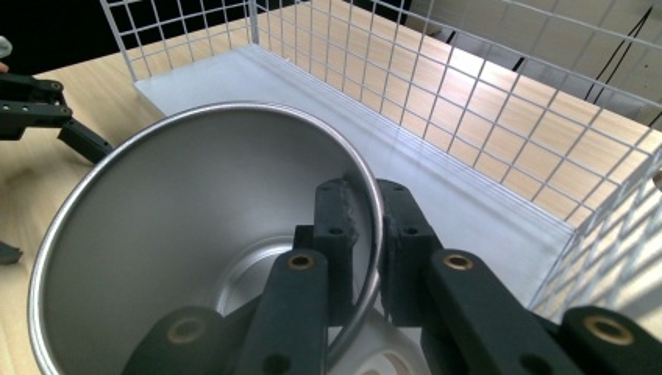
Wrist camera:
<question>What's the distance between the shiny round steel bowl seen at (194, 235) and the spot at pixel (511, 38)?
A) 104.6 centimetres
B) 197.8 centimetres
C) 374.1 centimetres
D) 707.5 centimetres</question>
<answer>B) 197.8 centimetres</answer>
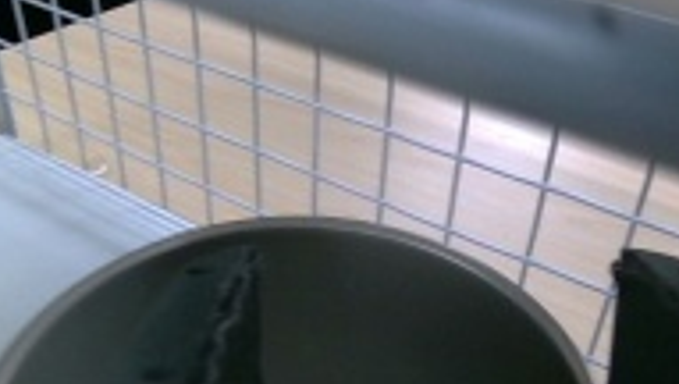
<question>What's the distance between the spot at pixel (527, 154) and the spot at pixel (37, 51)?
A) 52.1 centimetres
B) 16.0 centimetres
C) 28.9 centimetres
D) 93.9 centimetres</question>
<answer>C) 28.9 centimetres</answer>
